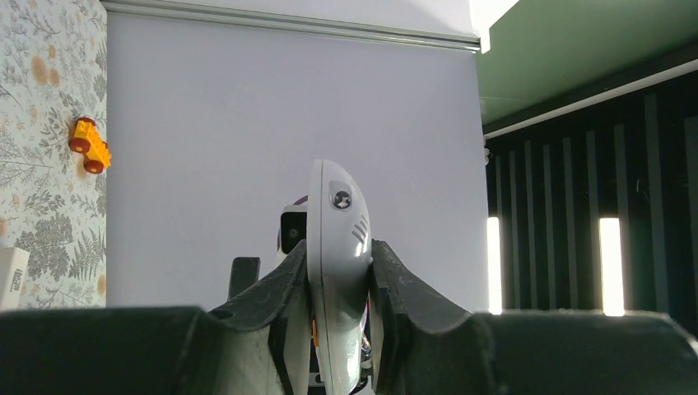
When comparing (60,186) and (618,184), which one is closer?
(60,186)

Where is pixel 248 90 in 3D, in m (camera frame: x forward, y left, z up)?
(0.855, 0.249, 0.270)

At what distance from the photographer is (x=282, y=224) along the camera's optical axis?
0.322m

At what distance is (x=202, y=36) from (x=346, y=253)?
90.4cm

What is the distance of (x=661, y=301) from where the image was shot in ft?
6.484

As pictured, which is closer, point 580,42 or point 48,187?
point 48,187

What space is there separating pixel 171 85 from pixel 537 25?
151.1 cm

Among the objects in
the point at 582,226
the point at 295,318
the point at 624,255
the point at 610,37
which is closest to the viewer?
the point at 295,318

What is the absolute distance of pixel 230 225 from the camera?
82.5 cm

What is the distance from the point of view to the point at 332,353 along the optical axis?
121mm

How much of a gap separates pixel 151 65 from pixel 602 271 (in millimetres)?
2578

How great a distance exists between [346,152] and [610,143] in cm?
212.9

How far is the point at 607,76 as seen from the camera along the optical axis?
6.515 feet

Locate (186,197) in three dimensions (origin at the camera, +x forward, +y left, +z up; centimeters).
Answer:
(80.3, 37.4, 0.8)

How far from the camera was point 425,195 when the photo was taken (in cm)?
95.9

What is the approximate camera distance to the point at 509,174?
8.528 ft

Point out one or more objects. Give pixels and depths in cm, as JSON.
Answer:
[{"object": "remote", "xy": [337, 239], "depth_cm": 10.7}]

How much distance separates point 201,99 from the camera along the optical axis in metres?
0.826
